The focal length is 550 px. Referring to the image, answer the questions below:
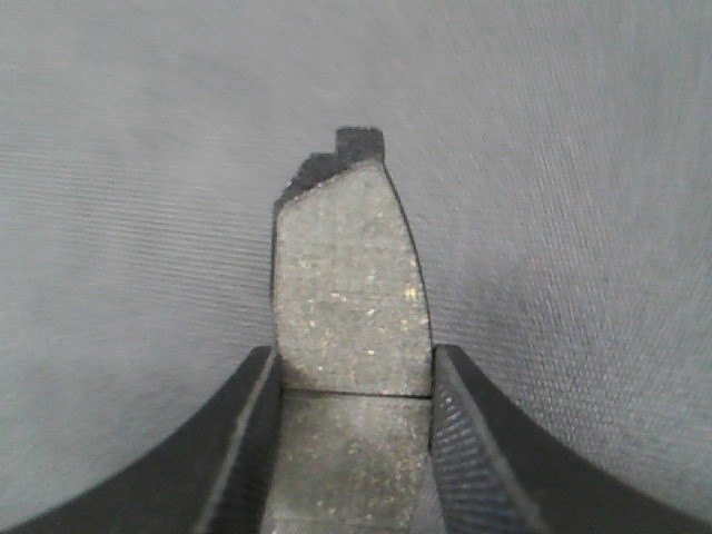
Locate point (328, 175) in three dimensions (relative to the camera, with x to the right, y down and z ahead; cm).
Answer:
(-0.6, -1.5, 11.2)

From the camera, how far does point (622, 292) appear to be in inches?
6.40

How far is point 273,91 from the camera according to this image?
20.4cm

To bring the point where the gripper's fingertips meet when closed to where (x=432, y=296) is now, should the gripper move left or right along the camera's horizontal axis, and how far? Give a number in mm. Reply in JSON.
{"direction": "right", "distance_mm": 24}

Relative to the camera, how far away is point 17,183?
239mm

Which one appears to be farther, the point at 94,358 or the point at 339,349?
the point at 94,358

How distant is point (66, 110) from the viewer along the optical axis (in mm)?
233

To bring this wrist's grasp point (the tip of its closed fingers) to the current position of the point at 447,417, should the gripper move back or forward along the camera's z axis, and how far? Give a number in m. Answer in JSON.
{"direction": "back", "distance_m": 0.018}

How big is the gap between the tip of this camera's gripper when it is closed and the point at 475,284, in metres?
0.067

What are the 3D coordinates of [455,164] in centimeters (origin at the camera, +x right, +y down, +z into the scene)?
(3.3, -2.8, 18.0)

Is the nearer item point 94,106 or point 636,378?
point 636,378

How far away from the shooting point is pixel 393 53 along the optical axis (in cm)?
19.1

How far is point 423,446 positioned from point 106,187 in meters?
0.171

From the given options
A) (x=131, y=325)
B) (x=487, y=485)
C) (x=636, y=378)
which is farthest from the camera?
(x=131, y=325)

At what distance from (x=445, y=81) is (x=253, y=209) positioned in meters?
0.082

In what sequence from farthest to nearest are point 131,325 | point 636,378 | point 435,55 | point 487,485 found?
point 131,325
point 435,55
point 636,378
point 487,485

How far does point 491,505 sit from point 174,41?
20.6 cm

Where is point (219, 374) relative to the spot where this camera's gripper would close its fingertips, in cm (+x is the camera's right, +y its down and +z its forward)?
(-5.0, 1.6, 8.2)

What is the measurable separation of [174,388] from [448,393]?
0.139 metres

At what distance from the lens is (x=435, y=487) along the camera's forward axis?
17.0 cm

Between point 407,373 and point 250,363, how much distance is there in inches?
1.27

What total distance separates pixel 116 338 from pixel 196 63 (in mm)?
112

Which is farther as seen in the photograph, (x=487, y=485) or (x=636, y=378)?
(x=636, y=378)

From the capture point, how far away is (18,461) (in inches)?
9.01

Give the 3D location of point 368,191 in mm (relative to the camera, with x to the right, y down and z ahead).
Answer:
(3, -11, 110)

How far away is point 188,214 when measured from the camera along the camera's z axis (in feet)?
0.693

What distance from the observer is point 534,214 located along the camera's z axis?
0.561 ft
